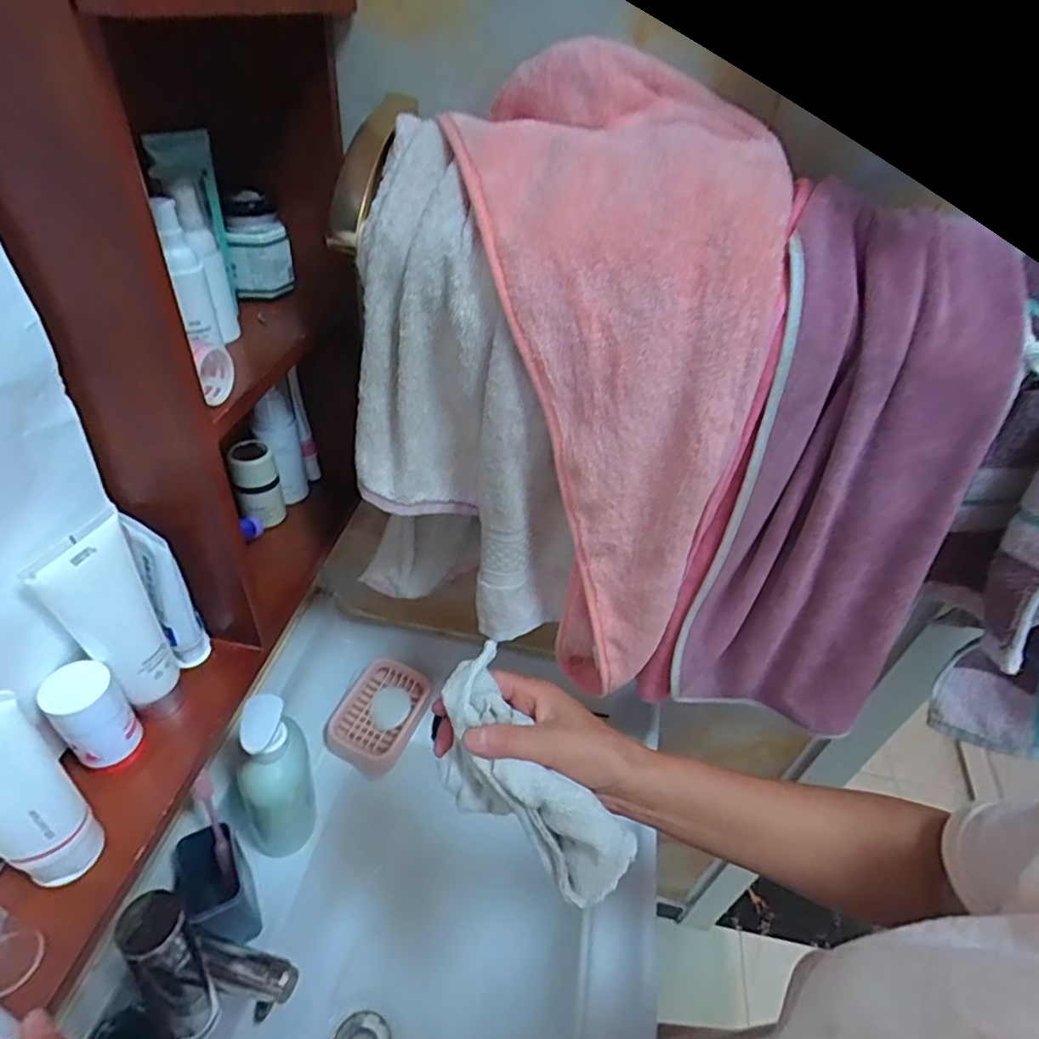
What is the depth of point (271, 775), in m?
0.557
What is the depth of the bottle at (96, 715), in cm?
37.5
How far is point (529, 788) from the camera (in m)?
0.371
